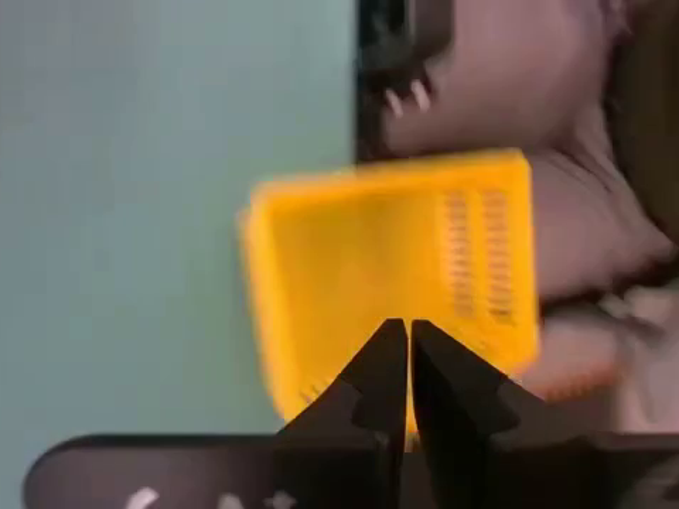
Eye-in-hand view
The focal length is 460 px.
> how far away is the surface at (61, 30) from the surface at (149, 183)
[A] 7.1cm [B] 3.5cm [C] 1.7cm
[A]
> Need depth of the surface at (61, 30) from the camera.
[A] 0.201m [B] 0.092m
[A]
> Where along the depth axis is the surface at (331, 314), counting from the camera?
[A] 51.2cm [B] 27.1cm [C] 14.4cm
[B]
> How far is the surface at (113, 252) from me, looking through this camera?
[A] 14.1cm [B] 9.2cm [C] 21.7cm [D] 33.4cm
[C]
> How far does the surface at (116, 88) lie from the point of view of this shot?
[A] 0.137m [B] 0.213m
[B]
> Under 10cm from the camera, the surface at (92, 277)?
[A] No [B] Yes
[A]
